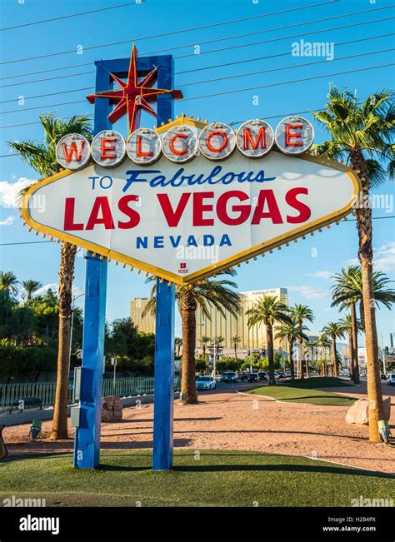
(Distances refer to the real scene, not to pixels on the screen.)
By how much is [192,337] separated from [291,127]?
20.7 meters

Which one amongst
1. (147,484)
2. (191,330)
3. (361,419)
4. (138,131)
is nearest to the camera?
(147,484)

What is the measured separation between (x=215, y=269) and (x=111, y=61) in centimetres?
608

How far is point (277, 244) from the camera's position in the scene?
938cm

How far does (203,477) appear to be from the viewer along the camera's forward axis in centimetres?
910

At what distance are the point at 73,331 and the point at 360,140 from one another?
40.3 m

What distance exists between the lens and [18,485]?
29.3 ft

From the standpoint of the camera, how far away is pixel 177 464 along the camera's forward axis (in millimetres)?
10312

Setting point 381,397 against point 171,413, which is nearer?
point 171,413

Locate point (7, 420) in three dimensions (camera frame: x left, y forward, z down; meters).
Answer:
(8.22, 20.00, 6.48)

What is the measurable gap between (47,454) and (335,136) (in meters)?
14.4

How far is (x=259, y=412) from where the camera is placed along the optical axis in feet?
73.7

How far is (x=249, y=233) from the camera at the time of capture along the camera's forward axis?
376 inches

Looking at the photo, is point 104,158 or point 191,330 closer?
point 104,158

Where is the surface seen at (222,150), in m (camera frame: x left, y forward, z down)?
(-0.53, 9.92, -2.59)

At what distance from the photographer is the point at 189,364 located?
2831 cm

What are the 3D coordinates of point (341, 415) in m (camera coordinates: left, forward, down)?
(-6.66, 21.44, 6.67)

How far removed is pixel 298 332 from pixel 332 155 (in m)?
56.7

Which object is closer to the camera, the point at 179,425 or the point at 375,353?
the point at 375,353

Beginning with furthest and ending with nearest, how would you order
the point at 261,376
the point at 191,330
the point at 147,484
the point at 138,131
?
the point at 261,376 > the point at 191,330 > the point at 138,131 > the point at 147,484

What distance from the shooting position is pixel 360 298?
152 ft

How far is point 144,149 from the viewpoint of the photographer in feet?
33.7

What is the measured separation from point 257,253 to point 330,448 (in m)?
7.15
